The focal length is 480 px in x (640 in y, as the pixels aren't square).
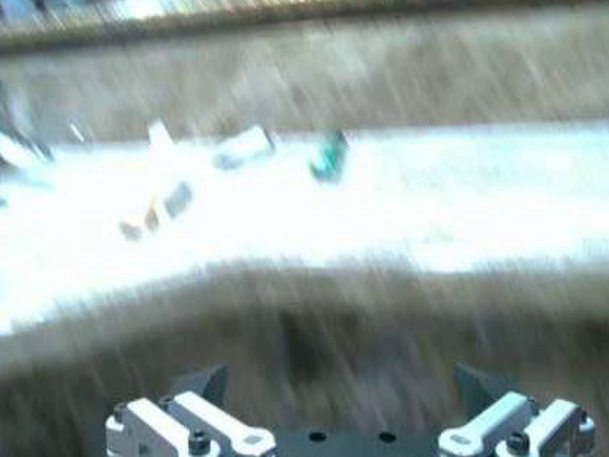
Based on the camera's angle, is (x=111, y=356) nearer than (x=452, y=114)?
Yes

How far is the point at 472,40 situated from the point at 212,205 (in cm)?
41.4

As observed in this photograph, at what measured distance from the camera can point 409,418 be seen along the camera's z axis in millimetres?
426

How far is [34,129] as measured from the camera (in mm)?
872

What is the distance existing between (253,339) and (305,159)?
0.923ft

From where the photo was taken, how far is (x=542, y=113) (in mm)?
672

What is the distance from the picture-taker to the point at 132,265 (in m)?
0.40

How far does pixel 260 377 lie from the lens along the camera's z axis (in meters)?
0.44

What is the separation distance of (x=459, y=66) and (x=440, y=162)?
0.17 meters

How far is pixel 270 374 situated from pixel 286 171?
23.8cm

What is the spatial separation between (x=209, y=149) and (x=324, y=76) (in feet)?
0.67

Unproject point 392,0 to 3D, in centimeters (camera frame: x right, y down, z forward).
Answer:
(12.6, -24.6, 67.7)

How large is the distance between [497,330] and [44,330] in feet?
1.18

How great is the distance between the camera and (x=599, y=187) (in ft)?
1.50

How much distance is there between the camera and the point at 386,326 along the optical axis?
0.41 metres

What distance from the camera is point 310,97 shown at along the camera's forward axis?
74.6 centimetres

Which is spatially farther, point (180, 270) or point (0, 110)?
point (0, 110)

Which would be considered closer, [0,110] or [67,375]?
[67,375]

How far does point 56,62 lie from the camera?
830 millimetres

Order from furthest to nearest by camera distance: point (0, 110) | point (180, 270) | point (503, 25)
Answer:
point (0, 110), point (503, 25), point (180, 270)

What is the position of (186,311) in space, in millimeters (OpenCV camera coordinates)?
(-94, 50, 381)

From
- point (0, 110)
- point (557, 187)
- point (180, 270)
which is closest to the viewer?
point (180, 270)

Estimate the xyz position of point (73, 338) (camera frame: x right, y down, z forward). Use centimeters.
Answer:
(-18.1, 6.4, 37.5)
